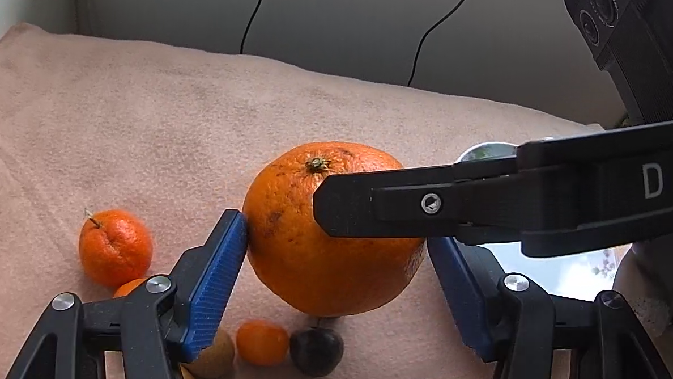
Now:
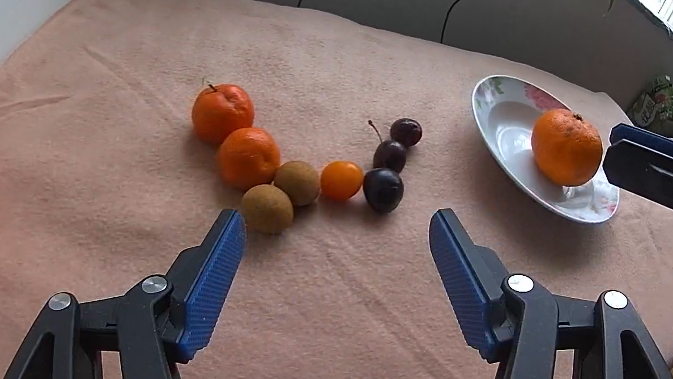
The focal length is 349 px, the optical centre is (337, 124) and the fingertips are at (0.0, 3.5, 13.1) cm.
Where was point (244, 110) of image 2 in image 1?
[133, 255]
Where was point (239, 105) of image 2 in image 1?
[126, 249]
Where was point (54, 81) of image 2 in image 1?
out of view
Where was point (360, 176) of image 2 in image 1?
[284, 340]
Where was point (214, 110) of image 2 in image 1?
[96, 258]
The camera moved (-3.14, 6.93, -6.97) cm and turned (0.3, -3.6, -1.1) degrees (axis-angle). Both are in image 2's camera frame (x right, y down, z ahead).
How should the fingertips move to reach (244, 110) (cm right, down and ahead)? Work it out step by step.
Same point in image 1: (133, 255)
Lens distortion: too large to triangulate
Estimated depth ≈ 21.0 cm
Right of the camera = (x - centre x) * depth / focal length = (244 - 337) * 21.0 / 349 = -5.6 cm
Down from the camera = (y - centre y) * depth / focal length = (110 - 124) * 21.0 / 349 = -0.8 cm
From the fingertips = (right, down, depth) - fingertips = (-5.6, -0.8, 21.0) - (0.0, 3.5, 13.1) = (-5.6, -4.3, 7.9) cm
Between the fingers? no
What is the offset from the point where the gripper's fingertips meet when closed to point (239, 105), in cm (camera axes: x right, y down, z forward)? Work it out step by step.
Same point in image 1: (126, 249)
Lens distortion: too large to triangulate
Estimated depth ≈ 20.9 cm
Right of the camera = (x - centre x) * depth / focal length = (239 - 337) * 20.9 / 349 = -5.9 cm
Down from the camera = (y - centre y) * depth / focal length = (105 - 124) * 20.9 / 349 = -1.1 cm
From the fingertips = (right, down, depth) - fingertips = (-5.9, -1.1, 20.9) - (0.0, 3.5, 13.1) = (-5.9, -4.6, 7.8) cm
Between the fingers? no
